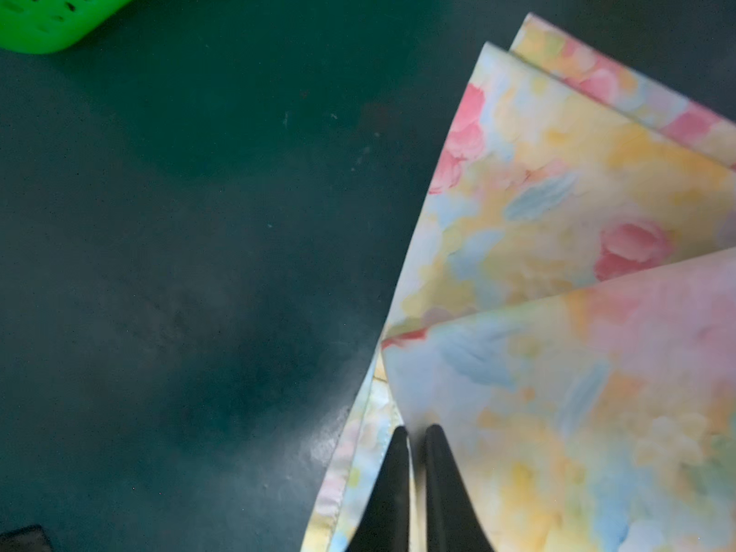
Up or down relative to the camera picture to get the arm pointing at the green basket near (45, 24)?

up

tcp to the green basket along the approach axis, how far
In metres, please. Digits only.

0.095

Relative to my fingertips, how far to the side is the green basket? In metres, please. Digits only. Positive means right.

-0.152

